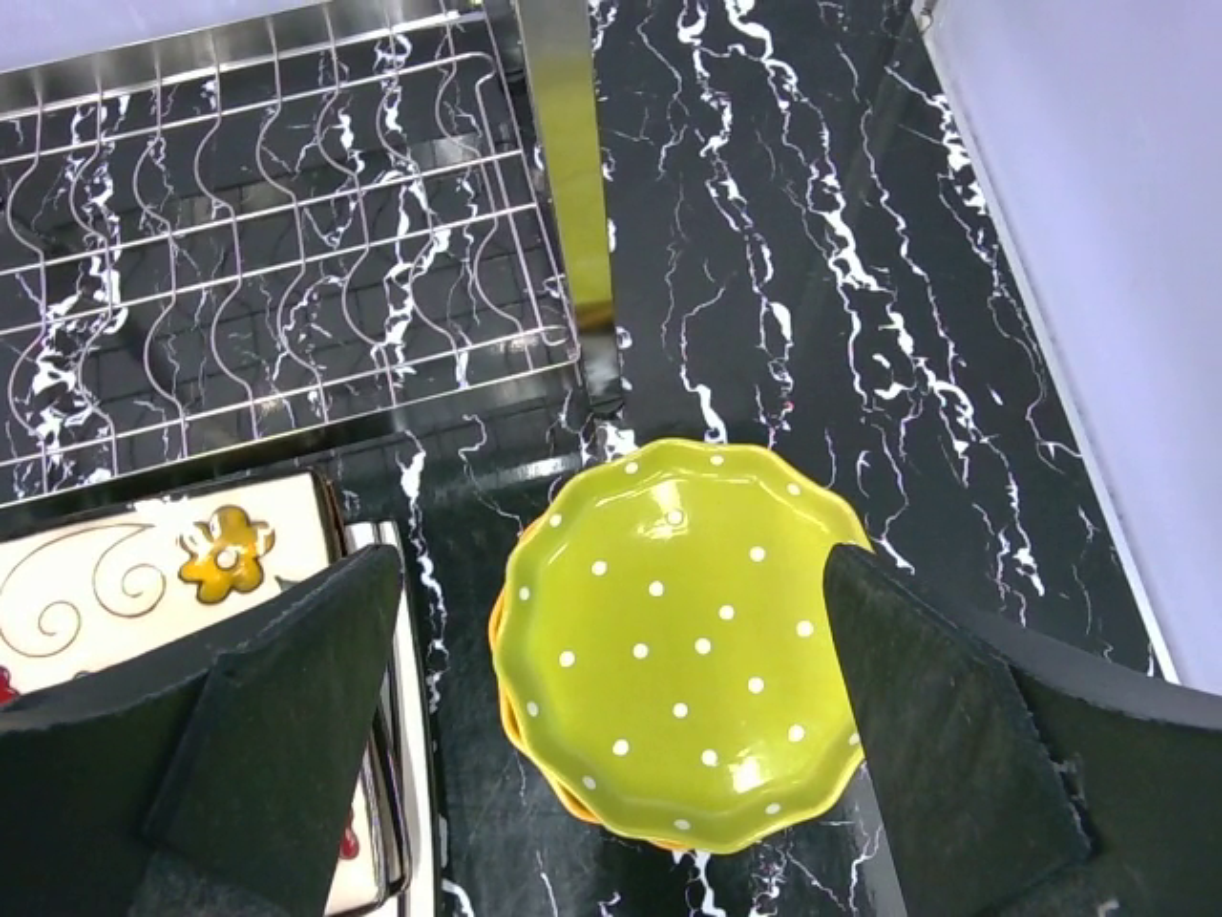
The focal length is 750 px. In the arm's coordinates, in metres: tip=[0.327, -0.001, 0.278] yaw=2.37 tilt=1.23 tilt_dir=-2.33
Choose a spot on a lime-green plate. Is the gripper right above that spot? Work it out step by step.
Lime-green plate: pixel (663, 658)
Going straight down, the gripper lands at: (638, 675)
Error right in the picture ≈ 0.013 m
Error up in the picture ≈ 0.008 m
Picture right, in the arm's axes = (cos(yaw), sin(yaw)) = (cos(2.37), sin(2.37)) = (-0.717, 0.697)
Picture up, in the arm's axes = (-sin(yaw), cos(yaw)) = (-0.697, -0.717)
Move = error right * picture right + error up * picture up = 0.013 * (-0.717, 0.697) + 0.008 * (-0.697, -0.717) = (-0.015, 0.003) m
Goal = tip + move = (0.327, -0.001) + (-0.015, 0.003) = (0.312, 0.002) m
Distance to move = sqrt((-0.015)^2 + 0.003^2) = 0.015 m
Lined up (within 0.02 m)? 0.015 < 0.02, so yes
